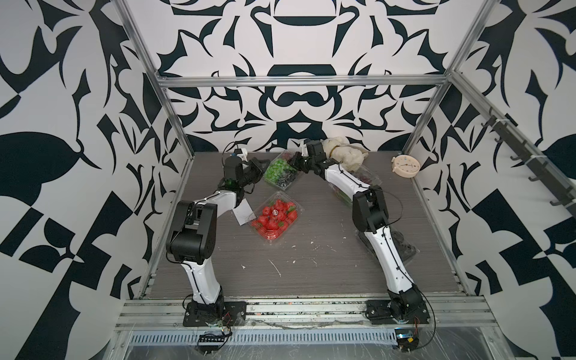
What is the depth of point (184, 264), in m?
0.529
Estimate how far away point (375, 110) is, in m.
1.082
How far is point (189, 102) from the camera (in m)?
1.033
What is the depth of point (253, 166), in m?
0.852
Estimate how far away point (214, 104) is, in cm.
104.6
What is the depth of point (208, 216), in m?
0.523
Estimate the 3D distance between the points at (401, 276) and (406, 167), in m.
0.629
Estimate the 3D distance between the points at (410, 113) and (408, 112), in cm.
1.4
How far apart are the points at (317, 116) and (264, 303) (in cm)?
83.0
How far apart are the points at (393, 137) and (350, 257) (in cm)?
69.0
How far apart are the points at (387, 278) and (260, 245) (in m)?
0.469
